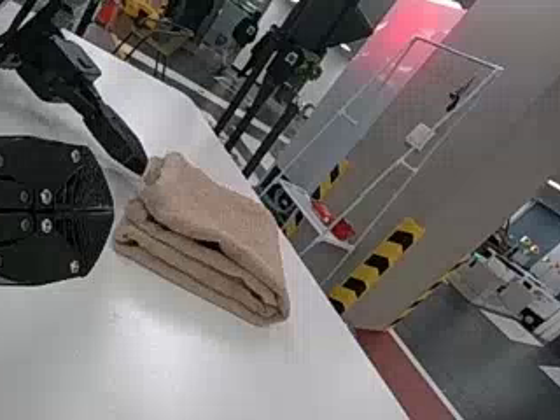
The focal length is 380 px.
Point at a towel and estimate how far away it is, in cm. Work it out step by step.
Position in the image: (214, 228)
Edge pixels: (137, 196), (283, 276)
Size in pixels = √((283 − 137)² + (276 − 196)²) = 166 px
Actual size ≈ 16.5 cm
Distance from the camera = focal length × actual size ÷ size in pixels = 380 × 16.5 ÷ 166 = 37.8 cm
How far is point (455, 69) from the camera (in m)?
2.076
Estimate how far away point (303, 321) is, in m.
0.450
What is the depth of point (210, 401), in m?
0.283
